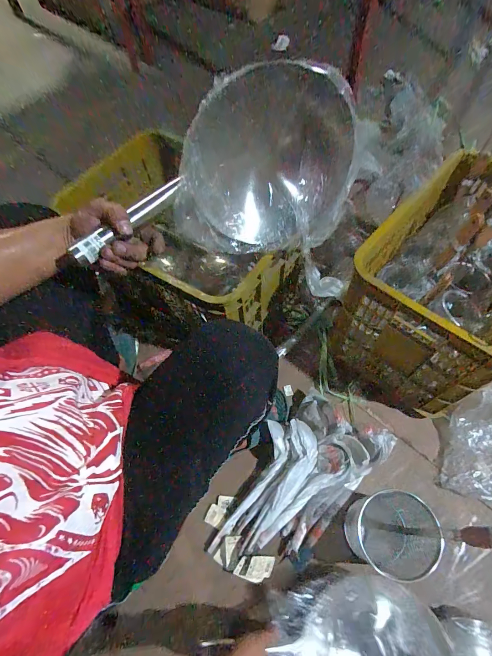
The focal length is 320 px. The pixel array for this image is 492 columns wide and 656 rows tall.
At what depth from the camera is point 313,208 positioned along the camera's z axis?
2.005ft

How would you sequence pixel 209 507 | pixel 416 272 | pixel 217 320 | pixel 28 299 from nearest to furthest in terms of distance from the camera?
pixel 28 299
pixel 217 320
pixel 209 507
pixel 416 272

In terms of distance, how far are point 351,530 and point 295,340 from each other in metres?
0.494

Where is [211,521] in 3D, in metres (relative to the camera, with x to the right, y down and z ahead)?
(-0.078, 0.451, 0.679)

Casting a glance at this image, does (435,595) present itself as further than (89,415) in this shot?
Yes

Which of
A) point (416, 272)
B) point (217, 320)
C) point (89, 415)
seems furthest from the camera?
point (416, 272)

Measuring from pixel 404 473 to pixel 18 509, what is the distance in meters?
0.790

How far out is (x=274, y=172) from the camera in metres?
0.550

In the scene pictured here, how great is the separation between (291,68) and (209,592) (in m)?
0.907

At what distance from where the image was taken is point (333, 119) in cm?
49.2

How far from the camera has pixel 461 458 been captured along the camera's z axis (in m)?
0.684

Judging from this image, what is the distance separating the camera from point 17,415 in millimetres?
338

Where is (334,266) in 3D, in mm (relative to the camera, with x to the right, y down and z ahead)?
(292, -188, 1034)

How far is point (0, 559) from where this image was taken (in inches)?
7.73

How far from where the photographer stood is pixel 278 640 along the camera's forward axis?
0.486m

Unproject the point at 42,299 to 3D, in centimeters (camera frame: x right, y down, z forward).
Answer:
(-27.2, -3.3, 45.5)

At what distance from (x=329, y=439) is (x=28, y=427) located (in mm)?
580

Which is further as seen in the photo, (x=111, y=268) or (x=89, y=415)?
(x=111, y=268)

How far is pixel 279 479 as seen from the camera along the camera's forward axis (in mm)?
678

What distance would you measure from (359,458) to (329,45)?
0.689 m

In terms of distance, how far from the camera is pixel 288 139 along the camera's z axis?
0.507 metres

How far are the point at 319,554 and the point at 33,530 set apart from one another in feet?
2.023

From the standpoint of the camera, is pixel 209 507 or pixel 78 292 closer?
pixel 78 292
